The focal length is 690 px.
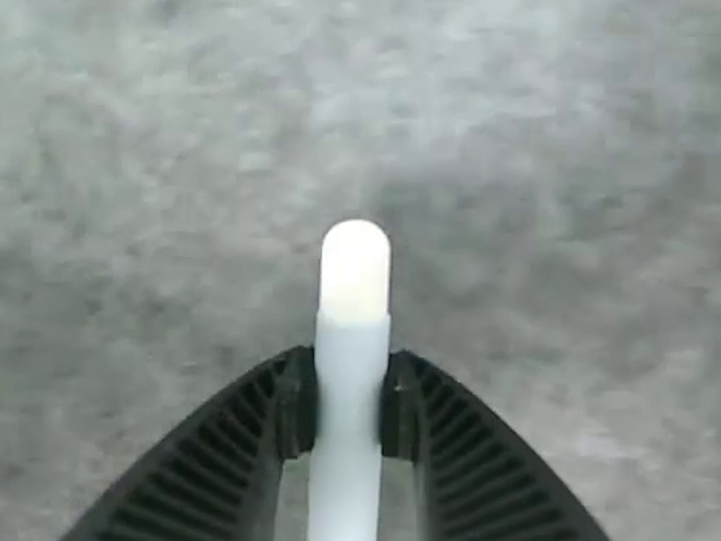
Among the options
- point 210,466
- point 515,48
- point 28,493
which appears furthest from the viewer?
point 28,493

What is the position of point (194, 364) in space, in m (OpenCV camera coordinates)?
(-0.031, 0.018, 0.135)

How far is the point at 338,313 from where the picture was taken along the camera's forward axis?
120 millimetres

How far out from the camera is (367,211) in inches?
4.97

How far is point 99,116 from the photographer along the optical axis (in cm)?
12.6

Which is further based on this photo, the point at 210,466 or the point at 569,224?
the point at 569,224

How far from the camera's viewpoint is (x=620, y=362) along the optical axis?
0.13 meters

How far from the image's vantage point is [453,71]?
120mm

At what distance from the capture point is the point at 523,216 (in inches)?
4.90

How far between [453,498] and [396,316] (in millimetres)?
44

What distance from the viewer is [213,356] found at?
0.440 ft

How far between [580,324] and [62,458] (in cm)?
10.3

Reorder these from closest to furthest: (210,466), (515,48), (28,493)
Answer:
(210,466), (515,48), (28,493)

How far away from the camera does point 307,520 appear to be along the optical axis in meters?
0.14

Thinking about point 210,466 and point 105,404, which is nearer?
point 210,466

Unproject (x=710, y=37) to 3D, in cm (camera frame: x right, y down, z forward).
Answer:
(6.0, -4.0, 11.6)

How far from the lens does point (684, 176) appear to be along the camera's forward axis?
12.1cm

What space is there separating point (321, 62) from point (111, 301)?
59 mm

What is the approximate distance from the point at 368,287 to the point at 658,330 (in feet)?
0.18

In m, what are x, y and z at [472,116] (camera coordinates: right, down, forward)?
(0.020, -0.027, 0.121)

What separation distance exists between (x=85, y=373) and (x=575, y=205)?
0.319ft

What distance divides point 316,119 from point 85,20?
0.04 metres
